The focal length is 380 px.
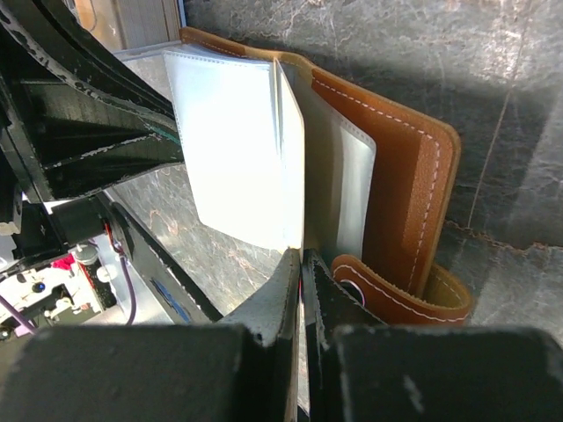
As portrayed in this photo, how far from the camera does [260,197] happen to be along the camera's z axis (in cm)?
17.6

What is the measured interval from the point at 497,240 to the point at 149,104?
0.146 metres

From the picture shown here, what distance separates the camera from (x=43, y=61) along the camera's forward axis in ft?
0.411

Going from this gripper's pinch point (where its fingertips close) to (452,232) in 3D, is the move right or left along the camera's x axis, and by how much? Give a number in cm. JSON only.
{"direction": "right", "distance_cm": 4.4}

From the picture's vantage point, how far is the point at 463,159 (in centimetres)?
10.1

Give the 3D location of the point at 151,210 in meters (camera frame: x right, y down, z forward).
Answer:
(-0.131, 0.000, 0.395)

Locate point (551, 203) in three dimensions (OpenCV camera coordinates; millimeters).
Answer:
(65, -2, 87)

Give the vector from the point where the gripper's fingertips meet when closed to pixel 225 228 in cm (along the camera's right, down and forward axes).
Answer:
(-3.8, -0.9, 5.4)

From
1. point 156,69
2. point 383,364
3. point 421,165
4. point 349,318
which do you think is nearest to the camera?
point 383,364

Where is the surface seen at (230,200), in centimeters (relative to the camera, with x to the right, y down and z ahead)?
(-2.4, -0.5, 18.9)

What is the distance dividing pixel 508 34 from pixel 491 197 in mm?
40

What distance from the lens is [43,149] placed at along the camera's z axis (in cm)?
15.9

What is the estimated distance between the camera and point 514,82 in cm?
8.4

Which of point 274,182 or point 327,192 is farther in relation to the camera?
point 274,182

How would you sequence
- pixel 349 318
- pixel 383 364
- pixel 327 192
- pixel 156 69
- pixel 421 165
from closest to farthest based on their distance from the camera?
1. pixel 383 364
2. pixel 349 318
3. pixel 421 165
4. pixel 327 192
5. pixel 156 69

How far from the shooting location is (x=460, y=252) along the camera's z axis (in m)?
0.113

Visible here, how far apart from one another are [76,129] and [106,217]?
0.431m

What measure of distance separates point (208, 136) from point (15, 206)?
82 millimetres

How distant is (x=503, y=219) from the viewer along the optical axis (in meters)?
0.098

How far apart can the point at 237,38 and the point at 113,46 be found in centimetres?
6.8

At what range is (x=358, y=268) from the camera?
0.114 meters

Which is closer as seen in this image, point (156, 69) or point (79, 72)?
point (79, 72)

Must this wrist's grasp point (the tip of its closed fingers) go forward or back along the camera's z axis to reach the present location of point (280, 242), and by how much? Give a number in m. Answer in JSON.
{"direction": "forward", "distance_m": 0.034}

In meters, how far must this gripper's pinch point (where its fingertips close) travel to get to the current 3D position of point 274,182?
0.036

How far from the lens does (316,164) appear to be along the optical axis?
0.130 metres

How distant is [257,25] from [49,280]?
158.8cm

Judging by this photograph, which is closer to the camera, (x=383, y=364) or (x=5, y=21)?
(x=383, y=364)
